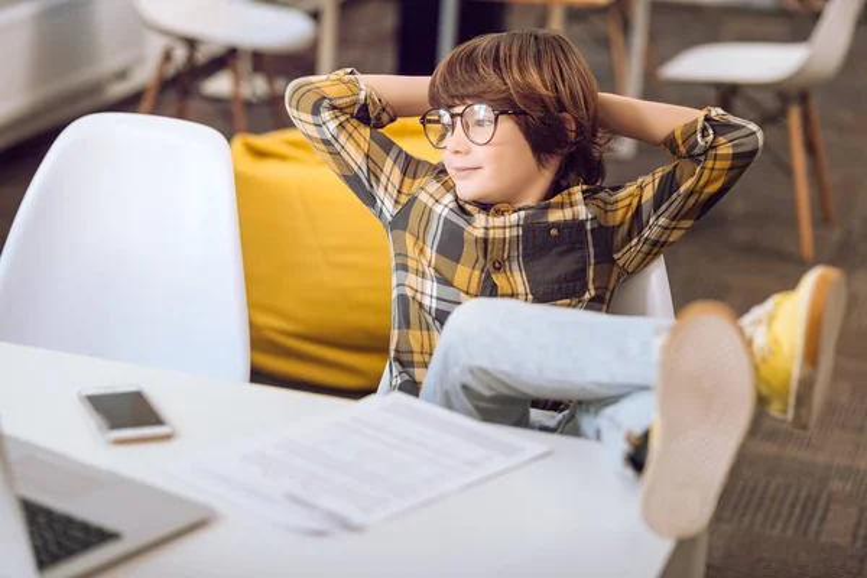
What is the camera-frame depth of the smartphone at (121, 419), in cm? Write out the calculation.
Edges: (80, 393), (174, 433)
Physical size parallel to the image plane ~ 11.9 cm
Size in pixels = sqrt((174 - 80)**2 + (433 - 393)**2) = 102 px
Focal length ~ 2380 px
Depth = focal length * physical size / size in pixels = 2380 * 11.9 / 102 = 277.7 cm
